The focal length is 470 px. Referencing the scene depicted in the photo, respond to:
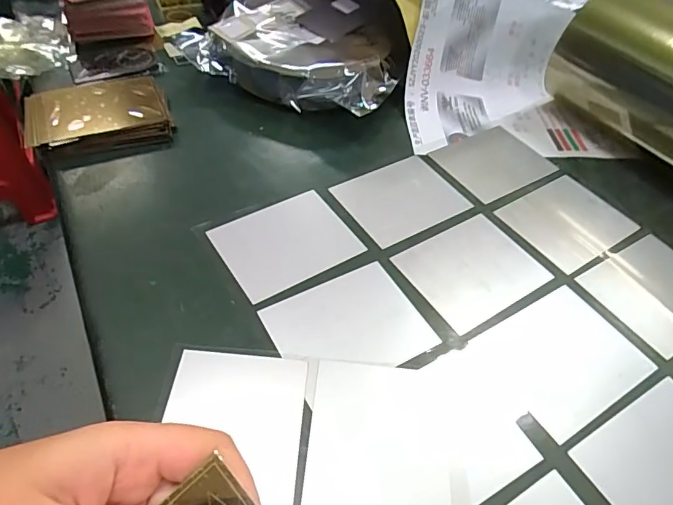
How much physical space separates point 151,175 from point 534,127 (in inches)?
15.06

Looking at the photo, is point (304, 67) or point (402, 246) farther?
point (304, 67)

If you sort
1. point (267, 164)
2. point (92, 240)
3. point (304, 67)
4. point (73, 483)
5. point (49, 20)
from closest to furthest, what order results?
point (73, 483)
point (92, 240)
point (267, 164)
point (304, 67)
point (49, 20)

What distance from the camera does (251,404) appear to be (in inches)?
11.63

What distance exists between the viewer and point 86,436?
0.578 feet

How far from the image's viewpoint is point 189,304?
323 millimetres

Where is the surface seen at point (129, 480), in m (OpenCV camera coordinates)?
(-0.078, 0.086, 0.174)

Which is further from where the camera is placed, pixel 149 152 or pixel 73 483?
pixel 149 152

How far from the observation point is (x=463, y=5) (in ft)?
1.60

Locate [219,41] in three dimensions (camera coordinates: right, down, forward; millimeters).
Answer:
(-122, -219, 490)

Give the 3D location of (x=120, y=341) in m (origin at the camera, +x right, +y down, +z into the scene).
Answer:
(-0.139, 0.057, 0.299)

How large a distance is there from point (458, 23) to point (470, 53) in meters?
0.03

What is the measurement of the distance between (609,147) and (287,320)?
0.37 meters

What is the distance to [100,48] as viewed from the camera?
53.8cm

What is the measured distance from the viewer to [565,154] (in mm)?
463

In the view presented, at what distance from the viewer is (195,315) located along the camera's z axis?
0.32 meters

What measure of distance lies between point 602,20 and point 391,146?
0.719 ft

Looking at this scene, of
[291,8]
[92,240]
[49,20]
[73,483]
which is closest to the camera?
[73,483]

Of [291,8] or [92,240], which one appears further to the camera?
[291,8]

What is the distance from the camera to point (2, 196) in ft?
4.14

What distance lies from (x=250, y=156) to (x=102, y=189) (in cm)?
12.8

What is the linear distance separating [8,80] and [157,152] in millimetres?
192

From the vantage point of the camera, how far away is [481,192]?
1.359 feet
